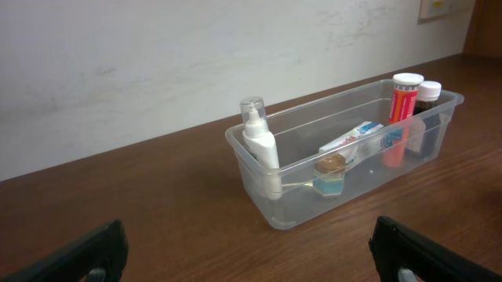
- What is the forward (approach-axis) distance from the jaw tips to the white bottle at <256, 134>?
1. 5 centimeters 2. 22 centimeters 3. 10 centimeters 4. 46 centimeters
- 2
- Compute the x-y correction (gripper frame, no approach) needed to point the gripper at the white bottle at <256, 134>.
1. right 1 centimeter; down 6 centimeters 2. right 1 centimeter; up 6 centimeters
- 1
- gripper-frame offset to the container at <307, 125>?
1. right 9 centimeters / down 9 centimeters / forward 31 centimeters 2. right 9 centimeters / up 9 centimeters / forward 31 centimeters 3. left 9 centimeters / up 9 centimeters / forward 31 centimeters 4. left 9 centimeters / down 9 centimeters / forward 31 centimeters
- 1
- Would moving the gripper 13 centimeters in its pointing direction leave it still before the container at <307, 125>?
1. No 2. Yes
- 2
